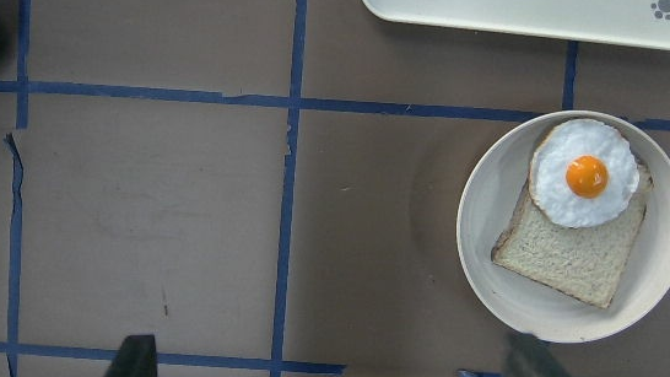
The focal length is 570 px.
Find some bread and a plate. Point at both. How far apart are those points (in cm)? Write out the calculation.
Bread: pixel (581, 262), depth ~ 49.0 cm
Plate: pixel (527, 305), depth ~ 50.3 cm
Offset across the image ~ 5.8 cm
Depth offset = 50.3 - 49.0 = 1.3 cm
Straight-line distance = sqrt(offset across the image**2 + depth offset**2) = sqrt(5.8**2 + 1.3**2) = 5.9 cm
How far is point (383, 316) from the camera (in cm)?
51.4
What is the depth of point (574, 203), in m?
0.477
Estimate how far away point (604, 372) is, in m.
0.517
